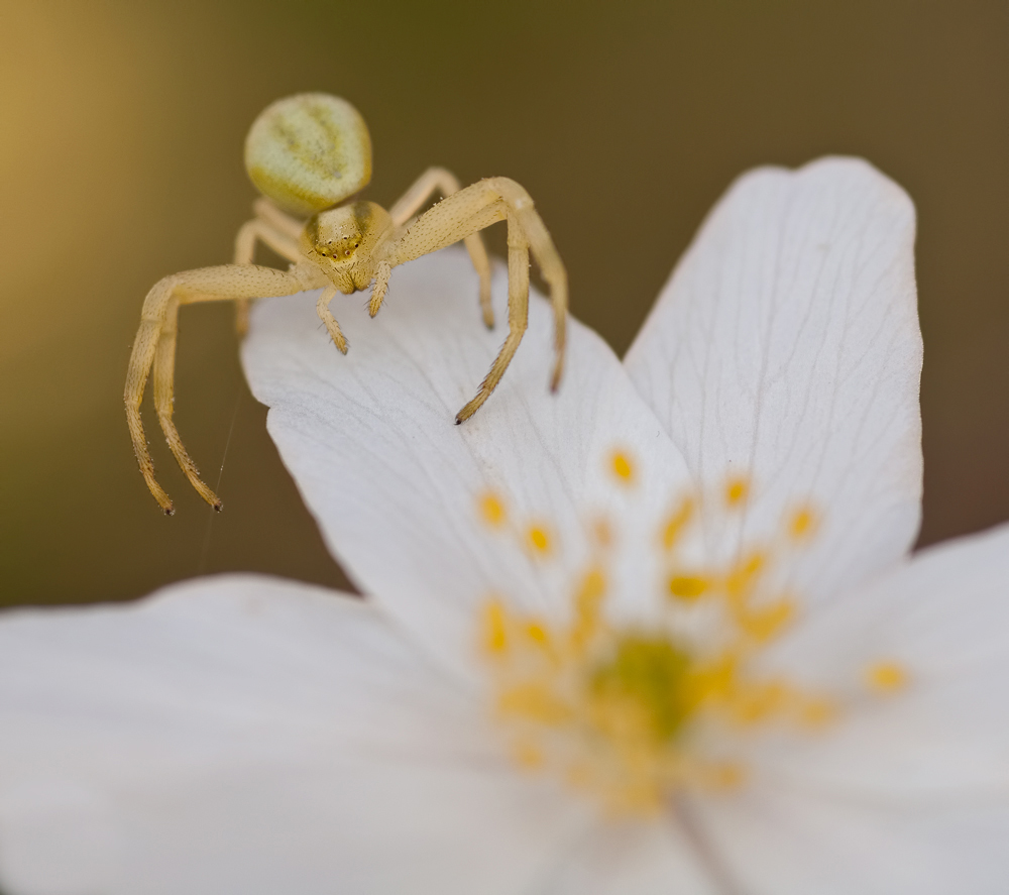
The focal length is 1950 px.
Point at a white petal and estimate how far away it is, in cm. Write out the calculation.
Pixel: (445, 466)
Opposite edges: (248, 339), (648, 548)
Apparent span = √((648 − 248)² + (548 − 339)²) = 451 px
Actual span ≈ 1.1 cm
Distance = focal length × actual span ÷ apparent span = 1950 × 1.1 ÷ 451 = 4.8 cm
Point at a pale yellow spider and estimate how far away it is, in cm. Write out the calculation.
Pixel: (337, 250)
Opposite edges: (137, 332), (519, 187)
Apparent span = √((519 − 137)² + (332 − 187)²) = 409 px
Actual span ≈ 1.2 cm
Distance = focal length × actual span ÷ apparent span = 1950 × 1.2 ÷ 409 = 5.7 cm
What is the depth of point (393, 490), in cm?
4.7
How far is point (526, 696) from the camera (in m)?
0.04
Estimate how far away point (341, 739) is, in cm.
4.3
